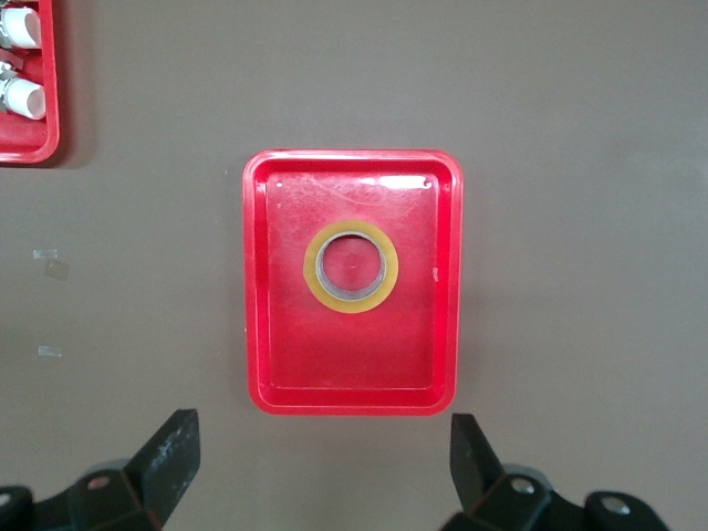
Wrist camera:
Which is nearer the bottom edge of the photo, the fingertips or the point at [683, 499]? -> the point at [683, 499]
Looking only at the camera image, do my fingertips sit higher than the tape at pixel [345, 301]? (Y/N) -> N
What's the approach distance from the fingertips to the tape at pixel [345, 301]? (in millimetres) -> about 343 mm
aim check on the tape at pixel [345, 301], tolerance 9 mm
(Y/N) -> N
